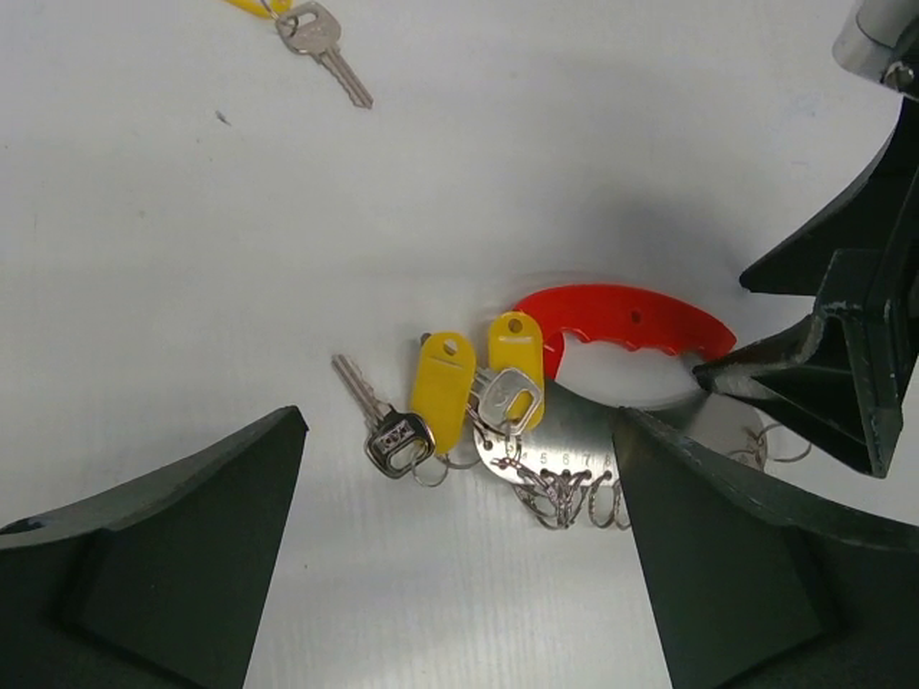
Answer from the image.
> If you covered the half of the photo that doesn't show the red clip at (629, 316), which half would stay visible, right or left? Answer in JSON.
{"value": "right"}
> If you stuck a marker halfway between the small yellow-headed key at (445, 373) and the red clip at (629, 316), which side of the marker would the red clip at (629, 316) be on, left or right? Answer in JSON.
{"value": "right"}
